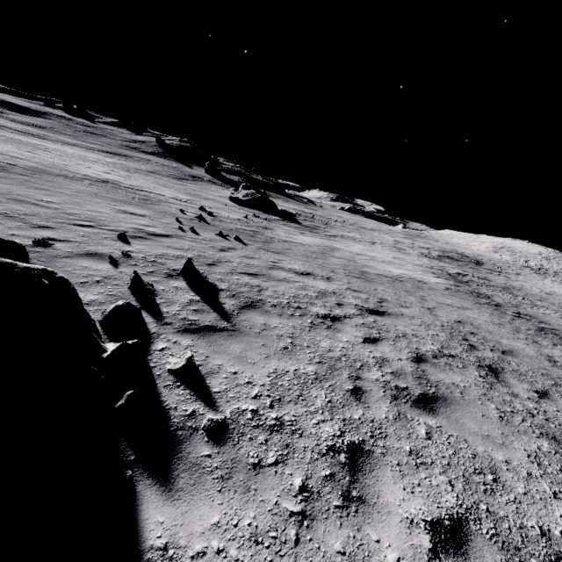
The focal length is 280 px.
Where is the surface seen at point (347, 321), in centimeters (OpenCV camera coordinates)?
(175, 108, 743)

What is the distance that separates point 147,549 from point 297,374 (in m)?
2.90

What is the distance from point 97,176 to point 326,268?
59.2ft

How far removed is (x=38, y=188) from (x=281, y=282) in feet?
36.3

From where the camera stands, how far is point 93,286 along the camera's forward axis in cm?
545

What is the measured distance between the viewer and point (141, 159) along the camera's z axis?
53250 millimetres

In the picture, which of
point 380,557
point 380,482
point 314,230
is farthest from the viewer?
point 314,230

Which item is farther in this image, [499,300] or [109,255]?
[499,300]

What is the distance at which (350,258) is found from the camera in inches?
675

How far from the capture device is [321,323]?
6.86 meters

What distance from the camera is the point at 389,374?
5461 mm

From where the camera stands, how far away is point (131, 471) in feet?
8.07

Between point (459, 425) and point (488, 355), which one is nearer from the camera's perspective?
point (459, 425)

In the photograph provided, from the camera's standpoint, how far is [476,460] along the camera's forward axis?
389 centimetres

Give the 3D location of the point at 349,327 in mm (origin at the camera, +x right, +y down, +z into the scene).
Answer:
(1753, 1172, 7145)

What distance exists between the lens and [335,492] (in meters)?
2.87

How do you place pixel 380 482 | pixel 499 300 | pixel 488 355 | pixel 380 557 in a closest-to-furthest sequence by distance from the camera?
pixel 380 557
pixel 380 482
pixel 488 355
pixel 499 300

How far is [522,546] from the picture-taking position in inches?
113

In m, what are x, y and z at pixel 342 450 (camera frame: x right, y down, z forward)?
(0.74, 2.05, 3.40)

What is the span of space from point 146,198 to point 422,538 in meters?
18.5

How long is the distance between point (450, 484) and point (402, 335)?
180 inches

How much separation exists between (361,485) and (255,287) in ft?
18.2

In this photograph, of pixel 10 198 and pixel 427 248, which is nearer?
pixel 10 198
